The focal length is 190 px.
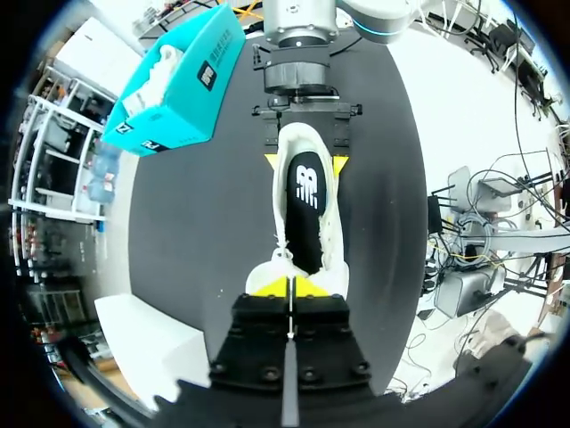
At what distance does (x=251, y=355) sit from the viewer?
0.053 meters

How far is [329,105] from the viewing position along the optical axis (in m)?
0.197

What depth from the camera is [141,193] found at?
391mm

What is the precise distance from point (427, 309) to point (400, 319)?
37.51 inches

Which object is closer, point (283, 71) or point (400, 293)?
point (283, 71)

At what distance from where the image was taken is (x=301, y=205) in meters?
0.257

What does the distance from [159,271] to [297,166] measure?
1.278ft

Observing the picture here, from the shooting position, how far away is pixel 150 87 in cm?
21.3

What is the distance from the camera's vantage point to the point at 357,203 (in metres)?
0.277

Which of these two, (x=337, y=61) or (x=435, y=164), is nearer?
(x=337, y=61)

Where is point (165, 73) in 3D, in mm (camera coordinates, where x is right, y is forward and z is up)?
(-217, 207, 239)

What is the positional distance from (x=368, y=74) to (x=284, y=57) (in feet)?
0.885

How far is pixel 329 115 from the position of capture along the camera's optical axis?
0.303m

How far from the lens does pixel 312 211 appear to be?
253 mm

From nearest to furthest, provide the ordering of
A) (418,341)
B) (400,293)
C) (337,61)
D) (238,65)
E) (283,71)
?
1. (283,71)
2. (400,293)
3. (337,61)
4. (238,65)
5. (418,341)

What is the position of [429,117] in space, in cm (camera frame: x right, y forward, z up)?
(102.2, 95.2, 67.2)

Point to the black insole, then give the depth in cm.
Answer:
(305, 205), 25.6 cm

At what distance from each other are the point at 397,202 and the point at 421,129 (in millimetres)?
1143
